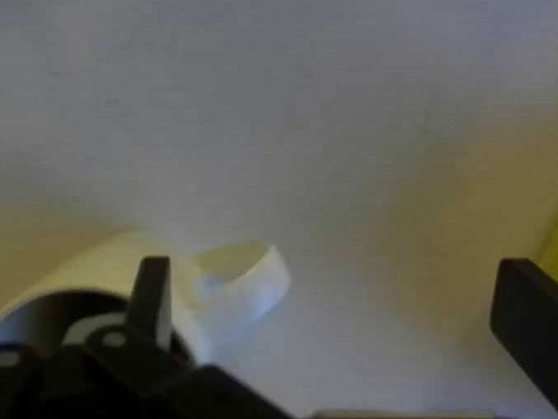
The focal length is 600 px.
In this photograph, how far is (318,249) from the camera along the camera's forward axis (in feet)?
0.97

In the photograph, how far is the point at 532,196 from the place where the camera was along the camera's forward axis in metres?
0.29

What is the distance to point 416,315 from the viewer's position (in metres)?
0.31

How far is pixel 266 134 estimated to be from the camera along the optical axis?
0.926ft

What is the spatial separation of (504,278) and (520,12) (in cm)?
16.0

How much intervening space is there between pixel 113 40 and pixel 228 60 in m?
0.05

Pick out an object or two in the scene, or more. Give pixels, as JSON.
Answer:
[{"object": "handle", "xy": [255, 298]}]

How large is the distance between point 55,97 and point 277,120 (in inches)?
4.14

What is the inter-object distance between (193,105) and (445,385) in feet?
0.62

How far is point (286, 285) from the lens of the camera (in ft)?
0.95

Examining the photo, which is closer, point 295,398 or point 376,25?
point 376,25

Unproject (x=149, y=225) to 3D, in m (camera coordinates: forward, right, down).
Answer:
(0.291, -0.064, 0.008)

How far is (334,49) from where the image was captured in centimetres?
27.4

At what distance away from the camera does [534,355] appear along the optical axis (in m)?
0.15

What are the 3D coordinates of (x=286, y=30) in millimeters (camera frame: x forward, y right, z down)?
(272, 3, -81)

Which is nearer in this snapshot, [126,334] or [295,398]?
[126,334]

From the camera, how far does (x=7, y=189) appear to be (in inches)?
11.23
